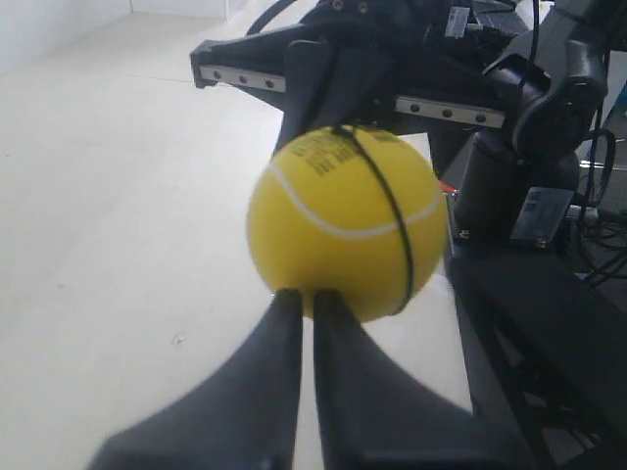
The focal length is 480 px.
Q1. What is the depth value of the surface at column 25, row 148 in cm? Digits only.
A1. 61.8

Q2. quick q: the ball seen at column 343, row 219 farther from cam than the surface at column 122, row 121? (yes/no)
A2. no

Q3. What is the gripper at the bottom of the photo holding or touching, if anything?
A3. It seems to be touching a yellow ball.

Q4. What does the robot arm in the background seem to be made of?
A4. It seems to be made mostly of black plastic, with some metal parts.

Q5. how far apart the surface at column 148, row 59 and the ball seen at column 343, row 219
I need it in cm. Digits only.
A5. 89.5

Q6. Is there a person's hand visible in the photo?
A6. No, none is visible.

